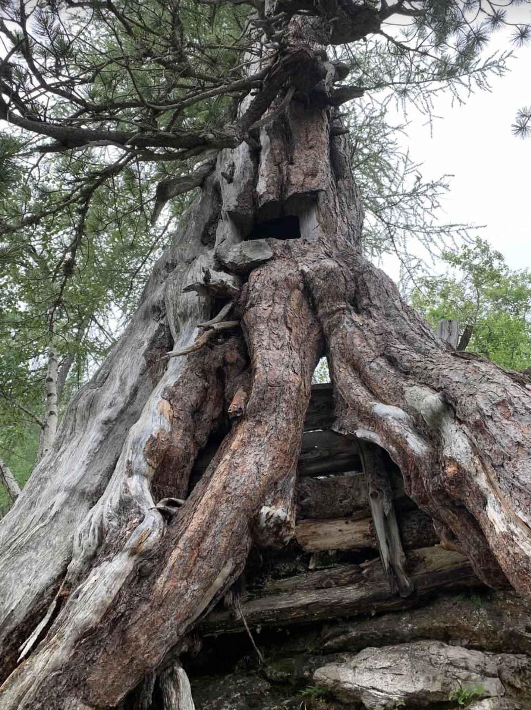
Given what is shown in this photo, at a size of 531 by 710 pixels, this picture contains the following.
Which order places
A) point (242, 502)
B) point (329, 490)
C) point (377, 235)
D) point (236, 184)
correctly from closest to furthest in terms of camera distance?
point (242, 502) → point (329, 490) → point (236, 184) → point (377, 235)

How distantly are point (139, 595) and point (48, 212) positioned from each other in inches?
153

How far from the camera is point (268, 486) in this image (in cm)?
296

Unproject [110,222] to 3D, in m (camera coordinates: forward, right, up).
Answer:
(5.97, -1.81, 1.55)

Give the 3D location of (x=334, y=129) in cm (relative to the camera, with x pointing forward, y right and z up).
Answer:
(622, 84, 277)

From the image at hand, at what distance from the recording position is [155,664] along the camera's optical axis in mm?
2424

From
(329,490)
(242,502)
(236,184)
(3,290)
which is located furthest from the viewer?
(3,290)

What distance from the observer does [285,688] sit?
3383 mm

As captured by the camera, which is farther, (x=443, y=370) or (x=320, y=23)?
(x=320, y=23)

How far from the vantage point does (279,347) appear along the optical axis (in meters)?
3.66

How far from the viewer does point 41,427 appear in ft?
23.6

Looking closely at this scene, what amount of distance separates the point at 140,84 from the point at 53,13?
1418mm

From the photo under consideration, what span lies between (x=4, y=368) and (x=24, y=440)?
2.34 metres

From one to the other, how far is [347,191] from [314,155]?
0.57 metres

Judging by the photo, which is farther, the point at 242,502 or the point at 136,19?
the point at 136,19

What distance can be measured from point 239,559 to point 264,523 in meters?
0.23

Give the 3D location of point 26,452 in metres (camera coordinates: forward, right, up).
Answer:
(17.23, -7.94, -3.25)

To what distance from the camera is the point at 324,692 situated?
10.7ft

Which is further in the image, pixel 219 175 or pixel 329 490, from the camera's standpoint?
pixel 219 175

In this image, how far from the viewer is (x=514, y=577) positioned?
6.77 ft

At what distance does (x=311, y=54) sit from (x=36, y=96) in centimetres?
285

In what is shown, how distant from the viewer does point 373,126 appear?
9.23 meters

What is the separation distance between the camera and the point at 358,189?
6198 millimetres
